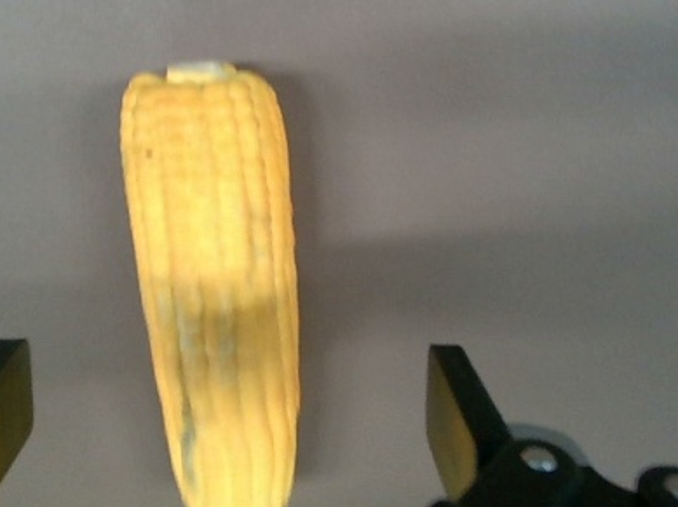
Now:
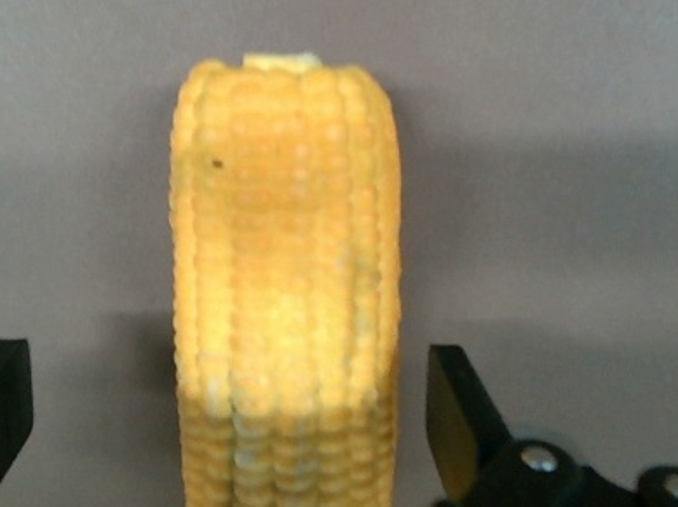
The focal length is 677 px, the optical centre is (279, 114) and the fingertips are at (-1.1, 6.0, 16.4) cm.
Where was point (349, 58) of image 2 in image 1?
[253, 52]
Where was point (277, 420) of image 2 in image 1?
[205, 320]
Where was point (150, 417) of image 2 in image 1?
[126, 330]
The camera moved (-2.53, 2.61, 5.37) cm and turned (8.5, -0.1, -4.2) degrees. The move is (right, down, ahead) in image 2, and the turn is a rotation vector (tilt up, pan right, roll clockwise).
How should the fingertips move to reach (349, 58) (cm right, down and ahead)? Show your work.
In image 1: (253, 52)
Lens distortion: small
Without the rotation = (253, 52) rotated by (-8.5, 0.1, 4.2) degrees = (255, 151)
Disparity in x = 255 - 349 = -94 px
Pixels from centre = 255 - 279 = -24 px
Depth = (focal length × move right - pixels from centre × move ahead) / disparity = (677 × (-2.53) - (-24) × 5.37) / (-94) = (-1712.81 - (-128.88)) / (-94) = -1583.93 / (-94) = 16.9 cm
Right of the camera = (x - centre x) × depth / focal length = (349 - 279) × 16.9 / 677 = 1.7 cm
Down from the camera = (y - centre y) × depth / focal length = (58 - 114) × 16.9 / 677 = -1.4 cm
Offset = (right, down, depth) - fingertips = (1.7, -1.4, 16.9) - (-1.1, 6.0, 16.4) = (2.8, -7.4, 0.5) cm
Between the fingers? no
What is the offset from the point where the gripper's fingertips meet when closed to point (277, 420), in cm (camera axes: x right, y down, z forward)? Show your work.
In image 1: (205, 320)
Lens distortion: small
Without the rotation = (205, 320) rotated by (-8.5, 0.1, 4.2) degrees = (182, 429)
Disparity in x = 182 - 277 = -95 px
Pixels from centre = 182 - 279 = -97 px
Depth = (focal length × move right - pixels from centre × move ahead) / disparity = (677 × (-2.53) - (-97) × 5.37) / (-95) = (-1712.81 - (-520.89)) / (-95) = -1191.92 / (-95) = 12.5 cm
Right of the camera = (x - centre x) × depth / focal length = (277 - 279) × 12.5 / 677 = 0.0 cm
Down from the camera = (y - centre y) × depth / focal length = (420 - 114) × 12.5 / 677 = 5.6 cm
Offset = (right, down, depth) - fingertips = (0.0, 5.6, 12.5) - (-1.1, 6.0, 16.4) = (1.1, -0.4, -3.9) cm
Between the fingers? maybe
